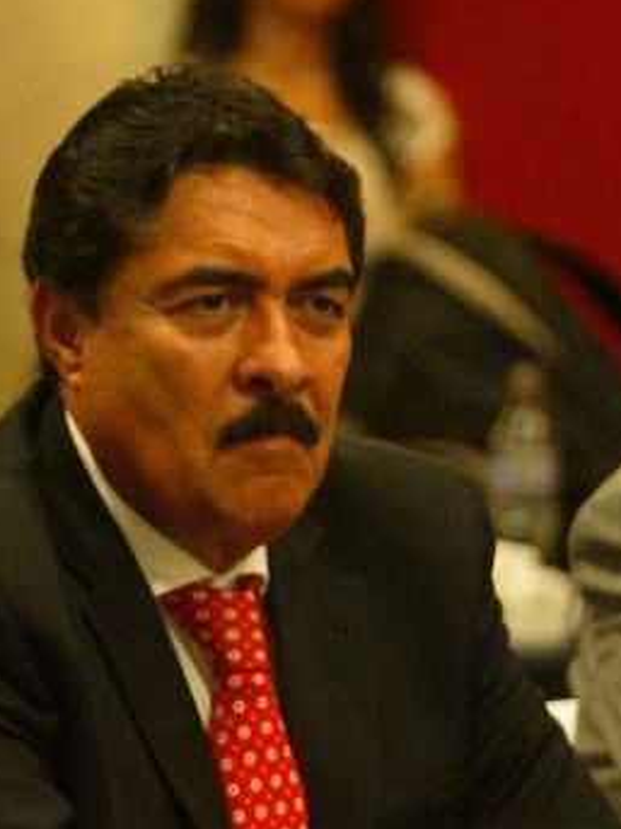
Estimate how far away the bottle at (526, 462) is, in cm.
918.0
